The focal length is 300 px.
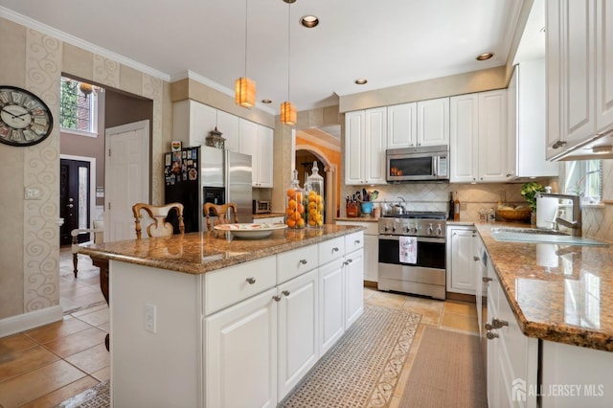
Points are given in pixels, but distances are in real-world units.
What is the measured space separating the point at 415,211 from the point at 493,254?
9.39ft

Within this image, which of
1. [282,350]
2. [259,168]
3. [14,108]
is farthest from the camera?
[259,168]

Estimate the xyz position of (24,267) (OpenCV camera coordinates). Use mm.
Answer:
(-2558, 578, 2754)

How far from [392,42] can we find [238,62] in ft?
5.73

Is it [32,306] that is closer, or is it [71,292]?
[32,306]

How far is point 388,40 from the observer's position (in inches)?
121

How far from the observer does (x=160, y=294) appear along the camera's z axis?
1258 millimetres

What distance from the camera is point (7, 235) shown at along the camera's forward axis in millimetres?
2646

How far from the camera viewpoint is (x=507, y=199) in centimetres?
369

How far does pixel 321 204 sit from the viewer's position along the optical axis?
2418 millimetres

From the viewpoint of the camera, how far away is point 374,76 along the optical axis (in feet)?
12.8

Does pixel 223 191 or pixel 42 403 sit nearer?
pixel 42 403

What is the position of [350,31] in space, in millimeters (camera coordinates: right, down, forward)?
(416, -1651, 2900)

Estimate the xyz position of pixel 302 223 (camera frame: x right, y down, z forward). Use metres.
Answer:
(-0.03, 0.15, 2.29)

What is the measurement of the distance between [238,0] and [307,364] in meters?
2.77

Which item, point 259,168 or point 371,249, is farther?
point 259,168

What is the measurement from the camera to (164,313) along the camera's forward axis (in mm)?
1251

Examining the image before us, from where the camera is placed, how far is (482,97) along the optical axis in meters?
3.59

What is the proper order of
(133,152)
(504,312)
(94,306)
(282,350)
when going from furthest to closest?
1. (133,152)
2. (94,306)
3. (282,350)
4. (504,312)

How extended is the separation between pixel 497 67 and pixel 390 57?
126 cm

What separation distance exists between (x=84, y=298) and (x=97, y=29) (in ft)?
9.38

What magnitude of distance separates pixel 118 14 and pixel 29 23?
0.84m

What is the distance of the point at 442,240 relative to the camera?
11.3 feet
